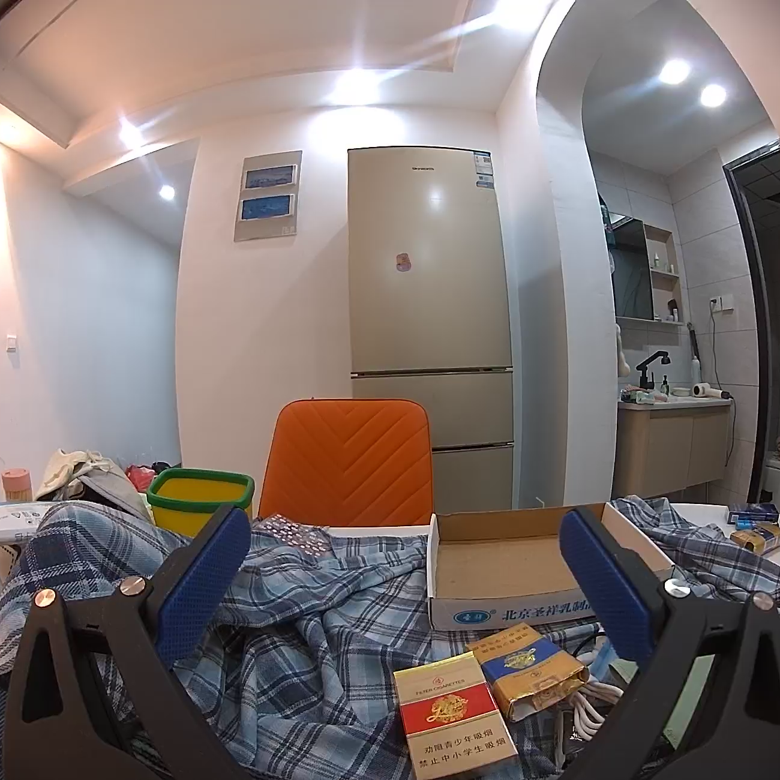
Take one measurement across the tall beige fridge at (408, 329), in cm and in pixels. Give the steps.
Physical span ≈ 50.0 cm
Opposite edges: (351, 331), (509, 327)
Apparent span = √((509 − 351)² + (331 − 327)²) = 158 px
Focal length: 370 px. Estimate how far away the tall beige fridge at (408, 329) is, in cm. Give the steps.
Depth = focal length × physical span ÷ apparent span = 370 × 50.0 ÷ 158 = 117.1 cm
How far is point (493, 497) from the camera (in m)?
1.170
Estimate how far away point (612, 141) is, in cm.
148.4
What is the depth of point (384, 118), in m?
1.530
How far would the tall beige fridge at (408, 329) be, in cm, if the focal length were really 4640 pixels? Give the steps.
Depth = focal length × physical span ÷ apparent span = 4640 × 50.0 ÷ 158 = 1468.4 cm
